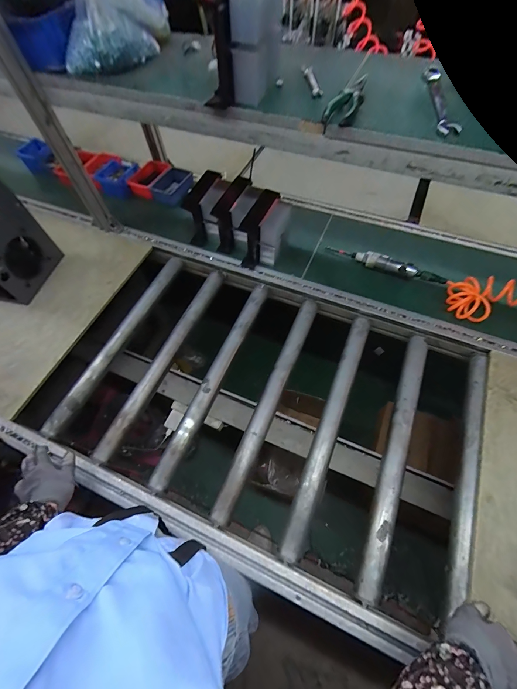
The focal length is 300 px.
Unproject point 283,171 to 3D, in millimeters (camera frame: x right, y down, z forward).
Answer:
(89, -609, 1045)

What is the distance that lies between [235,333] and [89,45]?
2.235 ft

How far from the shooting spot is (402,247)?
35.73 inches

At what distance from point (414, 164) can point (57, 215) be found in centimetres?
119.8

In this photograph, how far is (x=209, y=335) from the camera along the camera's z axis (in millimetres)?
1474

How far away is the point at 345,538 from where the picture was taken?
45.15 inches

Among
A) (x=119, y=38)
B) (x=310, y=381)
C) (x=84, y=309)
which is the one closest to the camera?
(x=119, y=38)

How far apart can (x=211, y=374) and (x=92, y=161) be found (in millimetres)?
1023

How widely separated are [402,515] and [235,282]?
1038 mm

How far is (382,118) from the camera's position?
1.653ft

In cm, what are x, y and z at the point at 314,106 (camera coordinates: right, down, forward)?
(10.7, -45.4, 56.5)

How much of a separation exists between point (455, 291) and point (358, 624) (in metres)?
0.751

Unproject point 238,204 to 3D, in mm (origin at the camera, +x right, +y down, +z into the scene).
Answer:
(-56, -391, 825)

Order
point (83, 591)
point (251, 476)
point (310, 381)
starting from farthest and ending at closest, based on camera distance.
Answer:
point (310, 381), point (251, 476), point (83, 591)

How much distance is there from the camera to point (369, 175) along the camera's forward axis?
3.420 feet

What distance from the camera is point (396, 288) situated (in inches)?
32.74

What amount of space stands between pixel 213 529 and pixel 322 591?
22.2 centimetres

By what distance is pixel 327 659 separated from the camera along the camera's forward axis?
1.028 metres

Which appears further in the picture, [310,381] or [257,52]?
[310,381]

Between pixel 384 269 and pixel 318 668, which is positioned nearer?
pixel 384 269

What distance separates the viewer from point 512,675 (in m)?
0.408

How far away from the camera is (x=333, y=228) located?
0.956m
